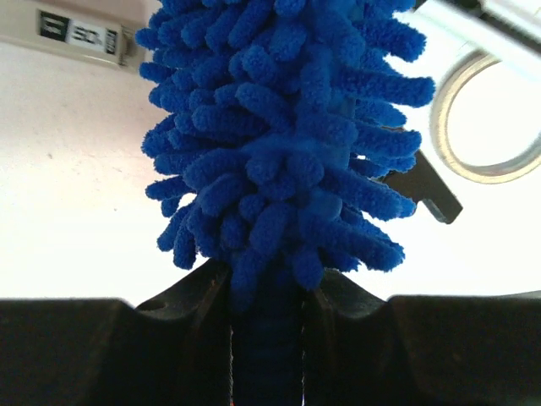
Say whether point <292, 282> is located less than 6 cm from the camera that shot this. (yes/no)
No.
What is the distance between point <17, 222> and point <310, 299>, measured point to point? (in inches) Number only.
10.8
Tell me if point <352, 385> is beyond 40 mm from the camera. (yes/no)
Yes.
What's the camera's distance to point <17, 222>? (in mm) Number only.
264
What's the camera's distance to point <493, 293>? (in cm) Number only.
28.4
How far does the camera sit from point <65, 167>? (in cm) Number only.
24.9
